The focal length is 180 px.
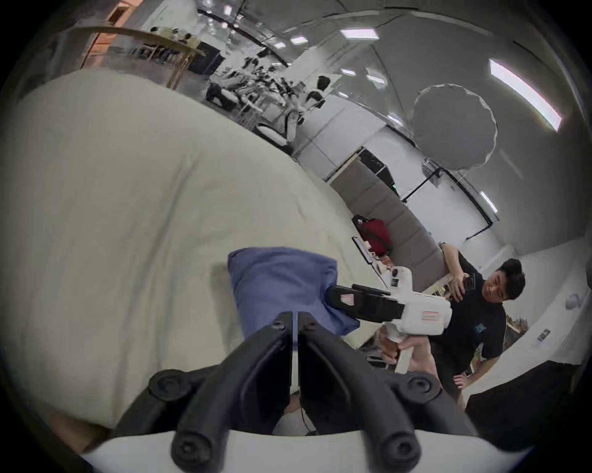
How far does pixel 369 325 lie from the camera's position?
1.371 feet

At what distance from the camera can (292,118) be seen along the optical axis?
223.5 centimetres

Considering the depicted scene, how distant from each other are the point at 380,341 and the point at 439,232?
7.073 metres

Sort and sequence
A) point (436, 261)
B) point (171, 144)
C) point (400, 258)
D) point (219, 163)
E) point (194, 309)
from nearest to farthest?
point (194, 309)
point (171, 144)
point (219, 163)
point (436, 261)
point (400, 258)

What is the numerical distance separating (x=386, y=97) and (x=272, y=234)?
945.3 centimetres

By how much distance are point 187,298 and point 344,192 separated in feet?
4.472

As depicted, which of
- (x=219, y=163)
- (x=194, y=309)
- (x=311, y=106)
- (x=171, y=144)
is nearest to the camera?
(x=194, y=309)

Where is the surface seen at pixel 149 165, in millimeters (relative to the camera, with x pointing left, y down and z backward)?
(265, -130, -226)

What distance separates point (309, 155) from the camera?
327.6cm

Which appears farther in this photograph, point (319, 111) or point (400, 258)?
point (319, 111)

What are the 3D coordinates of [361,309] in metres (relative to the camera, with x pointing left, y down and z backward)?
(-0.100, 0.111, -0.243)

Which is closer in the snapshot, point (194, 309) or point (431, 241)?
point (194, 309)

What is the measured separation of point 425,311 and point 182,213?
415 mm

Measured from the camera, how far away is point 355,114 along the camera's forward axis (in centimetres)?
266.7

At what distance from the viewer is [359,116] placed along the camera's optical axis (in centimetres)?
261.3

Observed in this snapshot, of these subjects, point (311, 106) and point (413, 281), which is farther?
point (311, 106)

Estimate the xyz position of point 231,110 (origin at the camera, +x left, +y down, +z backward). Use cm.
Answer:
(132.9, -259.6, -280.9)

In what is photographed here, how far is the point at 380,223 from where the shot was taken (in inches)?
40.66

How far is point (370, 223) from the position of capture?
105.2cm

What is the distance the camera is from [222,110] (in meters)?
2.665

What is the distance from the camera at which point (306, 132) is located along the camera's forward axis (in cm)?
341.3

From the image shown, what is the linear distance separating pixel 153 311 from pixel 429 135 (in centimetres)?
189.1

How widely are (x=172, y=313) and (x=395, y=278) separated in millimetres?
333
